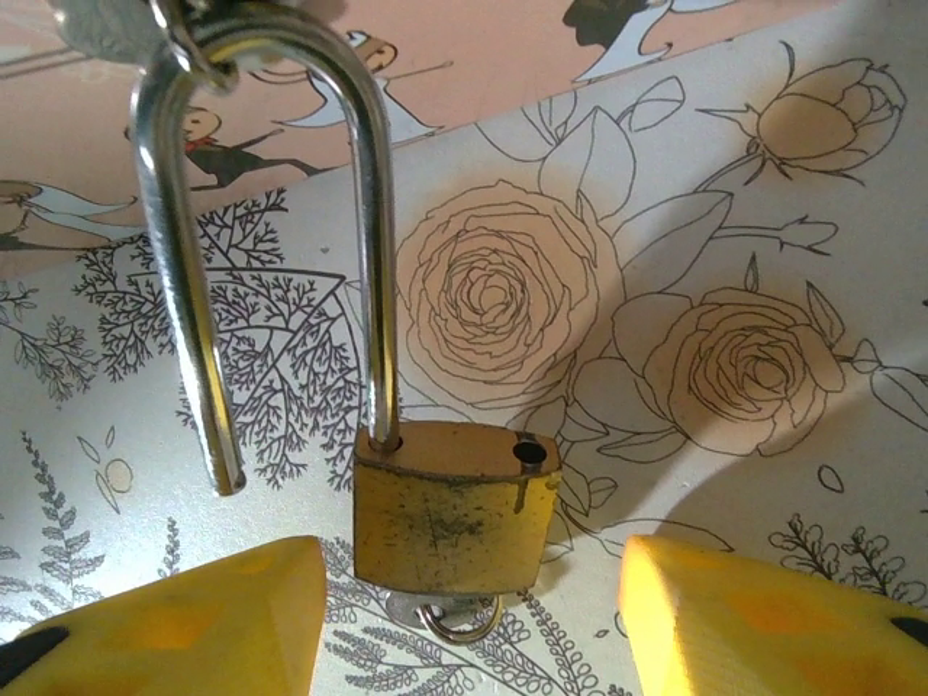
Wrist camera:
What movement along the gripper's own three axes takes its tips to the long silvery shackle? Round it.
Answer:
2 cm to the left, 8 cm up and 1 cm back, gripper frame.
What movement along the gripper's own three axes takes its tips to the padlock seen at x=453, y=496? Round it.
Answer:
0 cm to the left, 2 cm up and 1 cm back, gripper frame.
